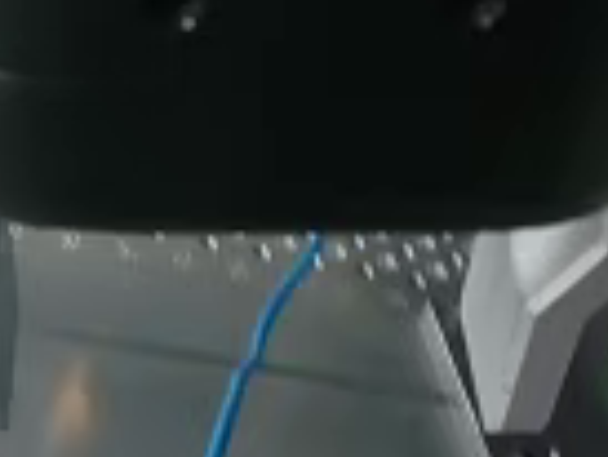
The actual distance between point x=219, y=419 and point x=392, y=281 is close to 5 inches.
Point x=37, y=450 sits 14 inches from the camera.
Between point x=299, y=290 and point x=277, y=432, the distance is 3 inches.
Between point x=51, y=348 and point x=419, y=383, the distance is 5 inches.
